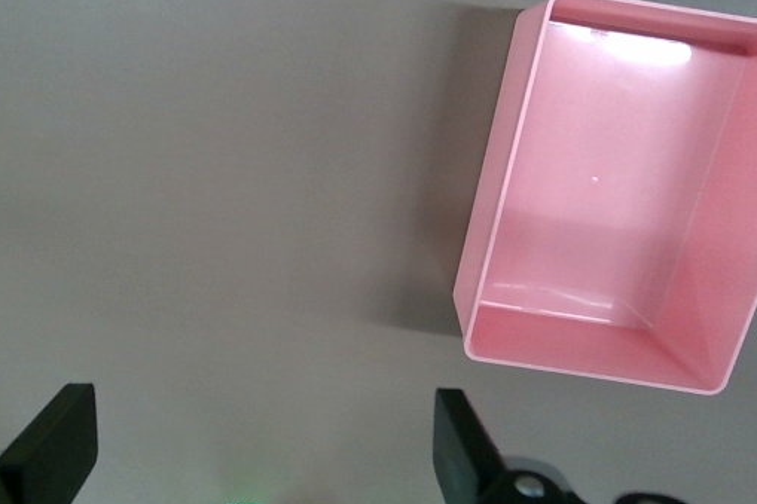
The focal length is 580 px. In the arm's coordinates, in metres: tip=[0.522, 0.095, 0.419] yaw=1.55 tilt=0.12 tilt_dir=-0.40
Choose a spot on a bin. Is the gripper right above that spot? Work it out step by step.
Bin: at (487, 234)
Going straight down, the gripper lands at: (311, 153)
Error right in the picture ≈ 0.154 m
Error up in the picture ≈ -0.058 m
Picture right, in the arm's axes = (cos(yaw), sin(yaw)) = (cos(1.55), sin(1.55)) = (0.021, 1.000)
Picture up, in the arm's axes = (-sin(yaw), cos(yaw)) = (-1.000, 0.021)
Move = error right × picture right + error up × picture up = 0.154 × (0.021, 1.000) + (-0.058) × (-1.000, 0.021) = (0.061, 0.153) m
New position = tip + move = (0.522, 0.095) + (0.061, 0.153) = (0.583, 0.248) m
Distance to move = √(0.061² + 0.153²) = 0.165 m
Lined up (within 0.02 m)? 0.165 ≥ 0.02, so no
